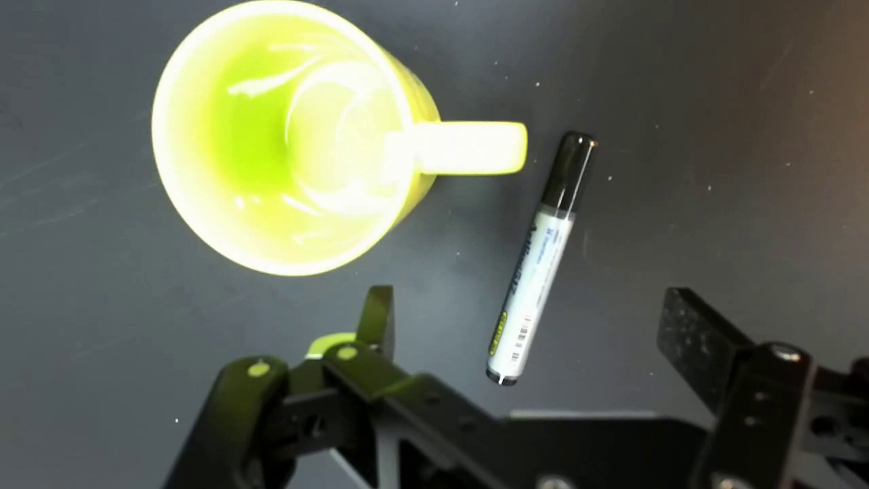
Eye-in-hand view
[request] Quick check: width of the black marker near (540,260)? Answer in a sentence.
[reply] The real-world width of the black marker near (540,260) is close to 1.8 cm.
[request] Determine the length of the black marker near (540,260). Answer in a sentence.
[reply] At full length, the black marker near (540,260) measures close to 12.8 cm.
